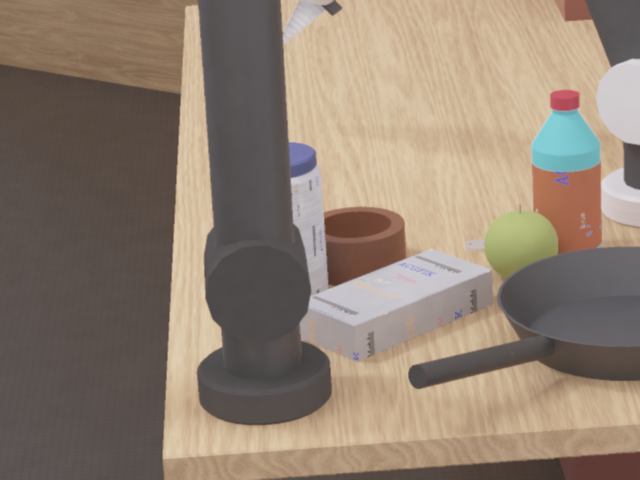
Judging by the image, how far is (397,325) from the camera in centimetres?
215.5

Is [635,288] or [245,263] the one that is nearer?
[245,263]

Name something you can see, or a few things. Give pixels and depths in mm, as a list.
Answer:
- box (396, 304): 2158 mm

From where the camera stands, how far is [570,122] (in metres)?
2.277

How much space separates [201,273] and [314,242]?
173mm

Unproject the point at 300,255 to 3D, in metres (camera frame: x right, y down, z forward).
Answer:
(-0.017, 0.014, 1.997)

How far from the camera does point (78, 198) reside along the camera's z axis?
4.859m

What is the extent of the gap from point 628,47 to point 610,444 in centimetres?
53.9

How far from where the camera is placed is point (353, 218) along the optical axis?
2.371 meters

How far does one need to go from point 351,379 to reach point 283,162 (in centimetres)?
24.2

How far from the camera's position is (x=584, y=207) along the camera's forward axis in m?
2.294

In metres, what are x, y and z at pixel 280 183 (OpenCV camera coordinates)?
(-0.034, -0.049, 1.971)

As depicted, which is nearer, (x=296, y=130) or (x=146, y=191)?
(x=296, y=130)

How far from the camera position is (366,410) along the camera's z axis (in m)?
2.033

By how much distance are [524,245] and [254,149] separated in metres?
0.408

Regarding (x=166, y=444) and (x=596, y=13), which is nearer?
(x=166, y=444)

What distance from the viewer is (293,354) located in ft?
6.670

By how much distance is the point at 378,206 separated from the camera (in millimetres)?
2513
